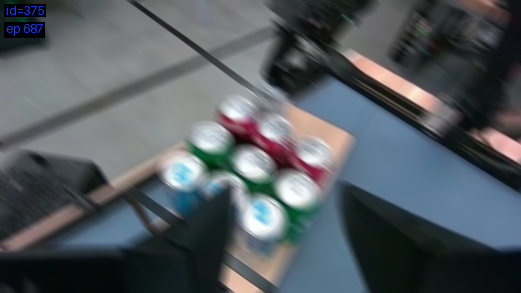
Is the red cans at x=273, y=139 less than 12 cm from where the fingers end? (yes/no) No.
